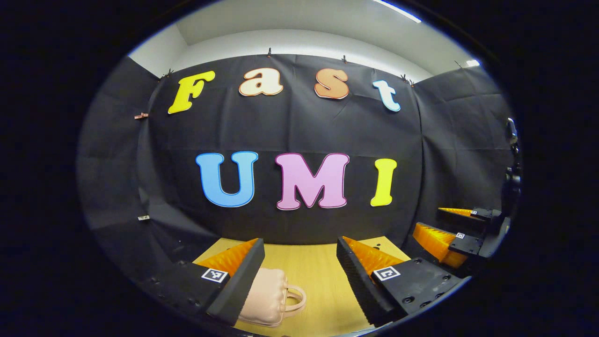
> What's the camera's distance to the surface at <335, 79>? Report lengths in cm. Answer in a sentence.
In this image, the depth of the surface at <335, 79> is roughly 70.3 centimeters.
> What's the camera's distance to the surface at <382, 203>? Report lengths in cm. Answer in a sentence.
In this image, the depth of the surface at <382, 203> is roughly 75.5 centimeters.
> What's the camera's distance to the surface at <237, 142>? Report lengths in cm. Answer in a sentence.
In this image, the depth of the surface at <237, 142> is roughly 67.2 centimeters.
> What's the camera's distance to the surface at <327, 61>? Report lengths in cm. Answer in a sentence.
In this image, the depth of the surface at <327, 61> is roughly 68.2 centimeters.
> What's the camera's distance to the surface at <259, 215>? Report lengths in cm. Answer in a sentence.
In this image, the depth of the surface at <259, 215> is roughly 71.9 centimeters.
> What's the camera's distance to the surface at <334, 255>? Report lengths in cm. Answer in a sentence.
In this image, the depth of the surface at <334, 255> is roughly 72.0 centimeters.
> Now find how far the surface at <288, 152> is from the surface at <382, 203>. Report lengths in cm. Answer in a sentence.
The straight-line distance between the surface at <382, 203> and the surface at <288, 152> is 59.8 centimeters.
